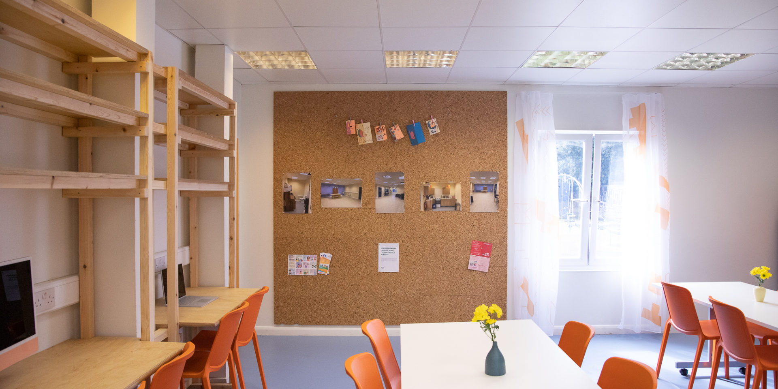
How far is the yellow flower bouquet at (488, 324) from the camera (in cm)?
177.7
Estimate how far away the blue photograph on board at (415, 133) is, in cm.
410.5
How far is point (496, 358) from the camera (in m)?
1.785
